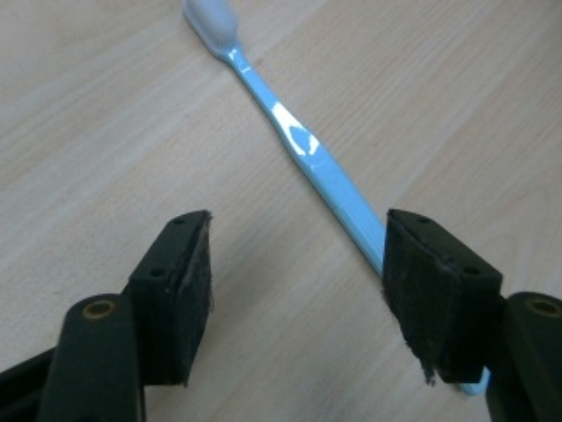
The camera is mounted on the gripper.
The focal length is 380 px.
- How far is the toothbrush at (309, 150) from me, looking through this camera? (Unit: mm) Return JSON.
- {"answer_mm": 147}
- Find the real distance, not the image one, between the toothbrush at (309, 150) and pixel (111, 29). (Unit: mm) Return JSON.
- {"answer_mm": 90}
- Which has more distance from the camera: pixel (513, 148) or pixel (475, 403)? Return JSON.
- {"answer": "pixel (513, 148)"}
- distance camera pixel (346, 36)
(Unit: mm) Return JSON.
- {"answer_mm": 167}
